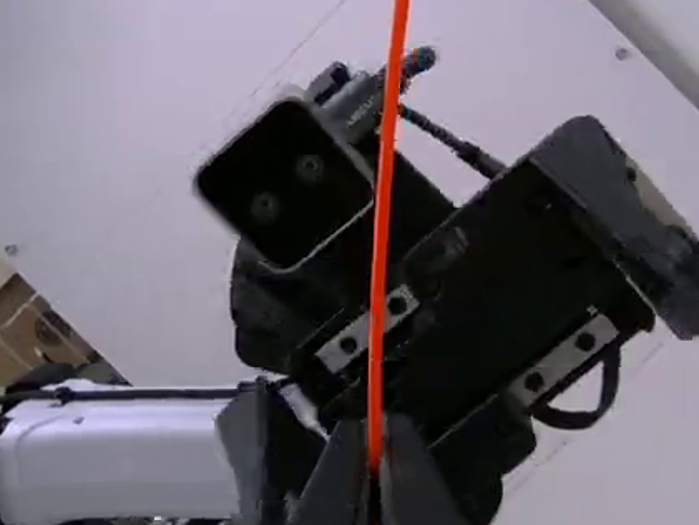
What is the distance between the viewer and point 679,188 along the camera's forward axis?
2.684 ft

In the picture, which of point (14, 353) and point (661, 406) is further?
point (14, 353)

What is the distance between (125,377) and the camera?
867 millimetres

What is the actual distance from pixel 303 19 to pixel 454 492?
722mm

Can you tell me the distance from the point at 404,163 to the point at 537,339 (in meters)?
0.069

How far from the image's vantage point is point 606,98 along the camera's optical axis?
0.810 m

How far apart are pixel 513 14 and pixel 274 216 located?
0.714 metres

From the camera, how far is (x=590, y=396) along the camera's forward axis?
0.839m

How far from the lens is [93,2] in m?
0.814

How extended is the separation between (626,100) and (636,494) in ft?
1.544

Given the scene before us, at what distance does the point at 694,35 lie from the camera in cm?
73.1

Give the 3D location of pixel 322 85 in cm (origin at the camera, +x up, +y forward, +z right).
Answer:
(5.2, 18.9, -0.8)

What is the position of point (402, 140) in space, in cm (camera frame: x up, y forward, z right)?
(15.6, 82.1, 6.8)

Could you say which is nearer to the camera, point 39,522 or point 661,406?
point 39,522

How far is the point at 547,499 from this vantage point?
2.606ft

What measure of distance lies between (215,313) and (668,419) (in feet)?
1.815

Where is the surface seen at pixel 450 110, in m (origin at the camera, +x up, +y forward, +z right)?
(0.194, 0.815, 0.129)

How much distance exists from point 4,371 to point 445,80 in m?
2.366

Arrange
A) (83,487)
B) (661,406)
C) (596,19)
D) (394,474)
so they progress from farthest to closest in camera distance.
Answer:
1. (596,19)
2. (661,406)
3. (83,487)
4. (394,474)

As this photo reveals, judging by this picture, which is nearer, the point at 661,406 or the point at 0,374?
the point at 661,406

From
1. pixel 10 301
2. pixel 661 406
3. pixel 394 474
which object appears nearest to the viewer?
pixel 394 474

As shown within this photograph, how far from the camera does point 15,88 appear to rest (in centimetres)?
83.0

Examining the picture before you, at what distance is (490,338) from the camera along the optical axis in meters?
0.200
